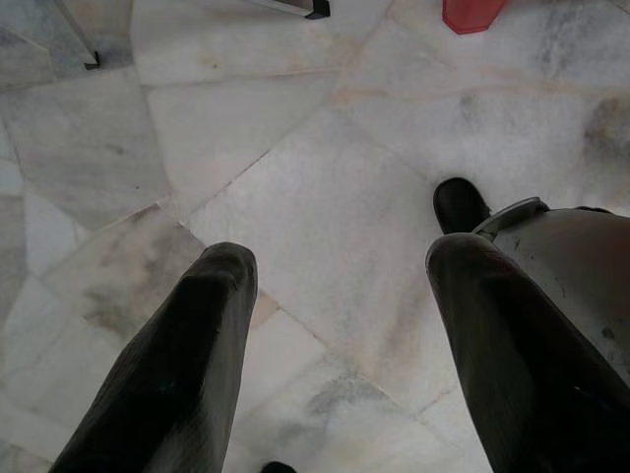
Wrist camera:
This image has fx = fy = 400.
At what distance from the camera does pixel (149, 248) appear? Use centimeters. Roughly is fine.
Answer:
Close to 73 centimeters.
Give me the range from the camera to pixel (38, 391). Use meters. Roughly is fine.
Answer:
Approximately 0.88 meters.
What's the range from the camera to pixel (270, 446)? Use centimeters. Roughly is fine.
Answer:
Approximately 76 centimeters.
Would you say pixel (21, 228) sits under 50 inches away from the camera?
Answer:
Yes.
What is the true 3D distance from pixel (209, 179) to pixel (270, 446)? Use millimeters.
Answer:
Just about 515 millimeters.
